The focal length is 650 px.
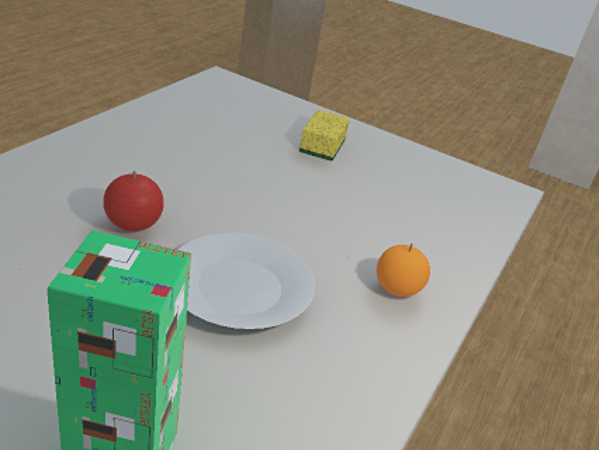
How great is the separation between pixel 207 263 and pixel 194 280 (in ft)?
0.113

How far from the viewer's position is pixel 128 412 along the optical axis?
1.456 feet

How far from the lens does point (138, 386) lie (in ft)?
1.400

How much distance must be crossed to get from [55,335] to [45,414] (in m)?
0.169

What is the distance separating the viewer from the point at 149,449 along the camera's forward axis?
462 mm

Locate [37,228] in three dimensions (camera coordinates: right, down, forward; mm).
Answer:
(-305, 4, 749)

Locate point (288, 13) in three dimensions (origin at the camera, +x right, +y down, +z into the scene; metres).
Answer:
(-0.046, -0.897, 2.783)

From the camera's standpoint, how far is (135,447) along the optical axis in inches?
18.27

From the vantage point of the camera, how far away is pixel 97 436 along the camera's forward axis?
0.464 metres

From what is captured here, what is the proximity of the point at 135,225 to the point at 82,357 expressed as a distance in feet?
1.119

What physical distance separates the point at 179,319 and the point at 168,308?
46mm

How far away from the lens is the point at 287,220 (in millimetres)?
848

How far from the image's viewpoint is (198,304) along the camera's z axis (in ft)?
2.201

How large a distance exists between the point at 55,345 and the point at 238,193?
1.593 ft

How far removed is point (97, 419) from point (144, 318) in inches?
4.43

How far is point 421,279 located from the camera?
0.724 meters

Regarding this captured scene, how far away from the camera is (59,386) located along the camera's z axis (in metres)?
0.440

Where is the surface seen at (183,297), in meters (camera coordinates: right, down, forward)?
(-0.081, 0.051, 0.449)
